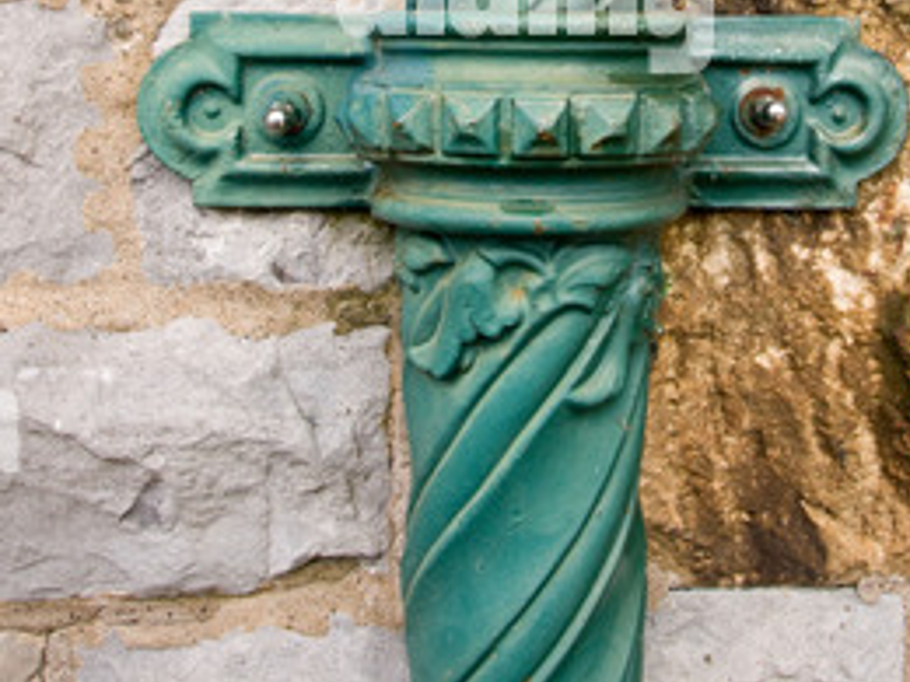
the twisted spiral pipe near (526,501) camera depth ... 88.5cm
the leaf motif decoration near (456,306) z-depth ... 89.3cm
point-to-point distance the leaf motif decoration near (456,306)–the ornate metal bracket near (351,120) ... 9.1cm
